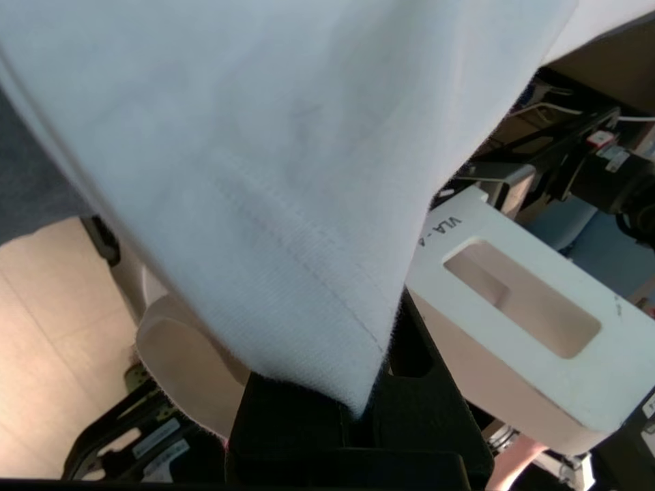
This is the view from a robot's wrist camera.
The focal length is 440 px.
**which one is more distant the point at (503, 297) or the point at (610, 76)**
The point at (610, 76).

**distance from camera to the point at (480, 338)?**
15.6 in.

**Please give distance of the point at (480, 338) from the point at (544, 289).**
3.8 in.

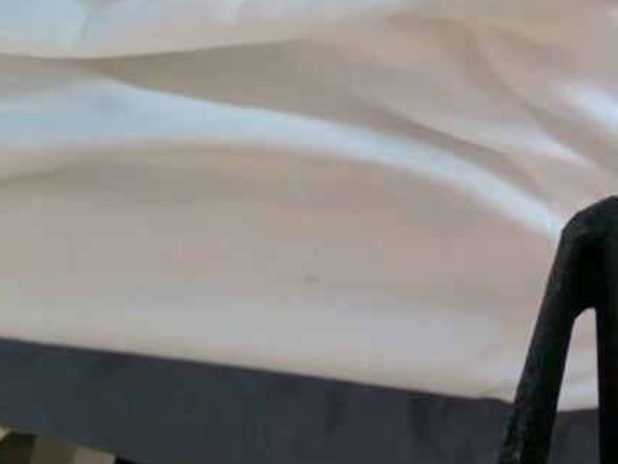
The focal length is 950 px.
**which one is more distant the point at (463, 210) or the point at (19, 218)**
The point at (19, 218).

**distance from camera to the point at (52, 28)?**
13.9 in.

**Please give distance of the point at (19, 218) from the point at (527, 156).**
7.6 in.

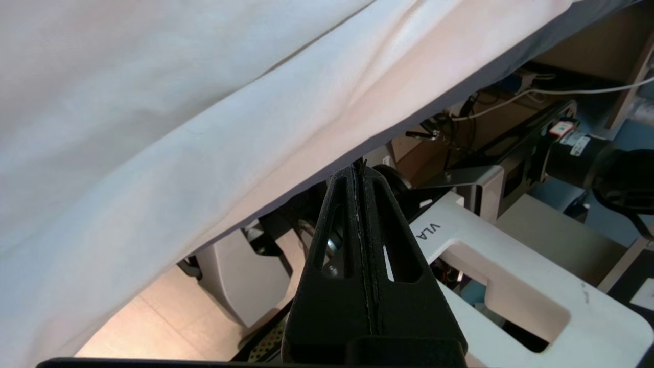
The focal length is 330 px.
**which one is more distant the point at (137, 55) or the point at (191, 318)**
The point at (191, 318).

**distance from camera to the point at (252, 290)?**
30.7 in.

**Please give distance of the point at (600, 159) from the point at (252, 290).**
27.9 in.

